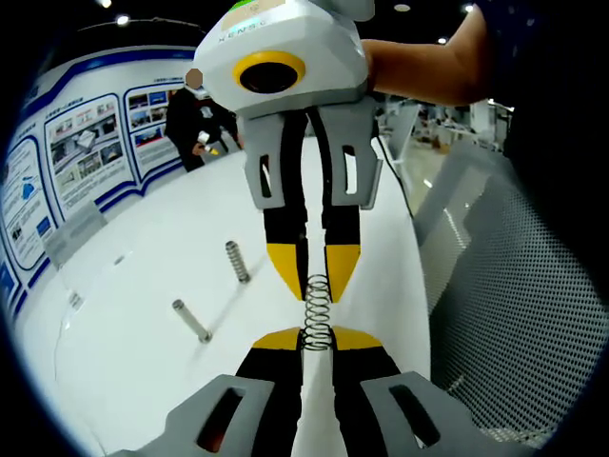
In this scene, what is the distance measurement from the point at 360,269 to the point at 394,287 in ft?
0.16

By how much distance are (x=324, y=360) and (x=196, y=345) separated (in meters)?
0.14

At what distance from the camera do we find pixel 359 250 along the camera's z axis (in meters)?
0.11

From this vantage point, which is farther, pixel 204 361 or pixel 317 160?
pixel 317 160

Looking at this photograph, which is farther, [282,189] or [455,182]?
[455,182]

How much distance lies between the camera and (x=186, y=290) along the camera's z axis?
23.6cm

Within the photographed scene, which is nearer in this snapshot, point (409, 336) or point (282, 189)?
point (282, 189)

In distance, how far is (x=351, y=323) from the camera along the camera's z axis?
0.603 ft

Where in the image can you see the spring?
(316, 308)

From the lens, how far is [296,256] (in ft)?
0.41

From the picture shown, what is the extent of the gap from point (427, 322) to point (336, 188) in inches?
6.59

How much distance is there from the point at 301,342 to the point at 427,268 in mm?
265

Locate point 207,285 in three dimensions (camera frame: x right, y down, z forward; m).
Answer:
(-0.142, 0.071, 0.246)

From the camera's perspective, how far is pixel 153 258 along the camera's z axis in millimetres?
311

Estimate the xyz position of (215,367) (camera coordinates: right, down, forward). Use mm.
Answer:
(-92, 129, 146)

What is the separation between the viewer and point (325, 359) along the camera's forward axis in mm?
154

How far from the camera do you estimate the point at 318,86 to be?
71 millimetres

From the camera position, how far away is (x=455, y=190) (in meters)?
0.24
